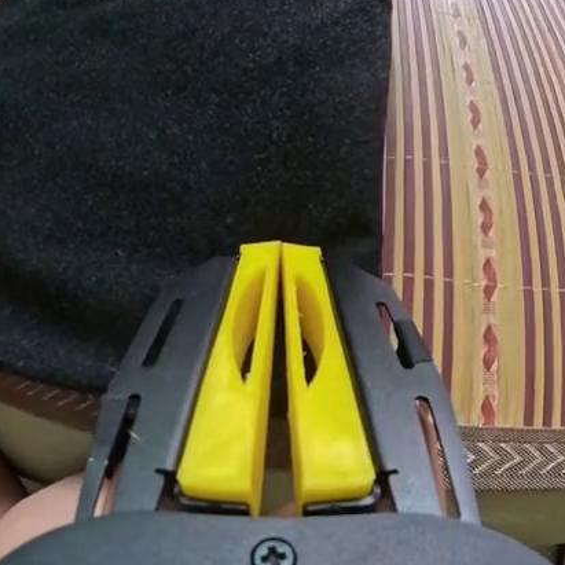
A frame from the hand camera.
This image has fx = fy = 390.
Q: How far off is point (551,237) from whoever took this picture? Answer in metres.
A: That's 0.224 m.
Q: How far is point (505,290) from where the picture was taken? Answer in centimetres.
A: Somewhere near 22.1 cm.
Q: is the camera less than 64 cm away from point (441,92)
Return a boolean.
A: True
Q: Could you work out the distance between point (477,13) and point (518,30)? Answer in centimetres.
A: They're about 4.3 cm apart.
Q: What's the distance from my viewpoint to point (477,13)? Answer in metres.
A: The camera is 0.286 m from point (477,13).
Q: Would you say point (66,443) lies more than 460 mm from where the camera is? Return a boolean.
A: False
